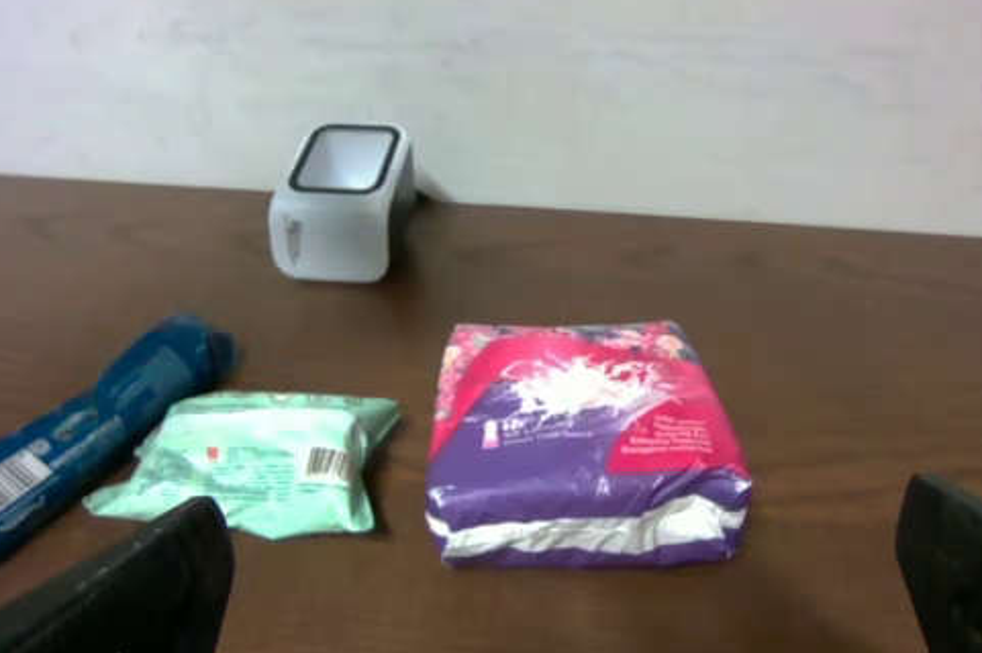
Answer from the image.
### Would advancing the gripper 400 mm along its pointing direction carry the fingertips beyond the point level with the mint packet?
Yes.

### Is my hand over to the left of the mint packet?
No.

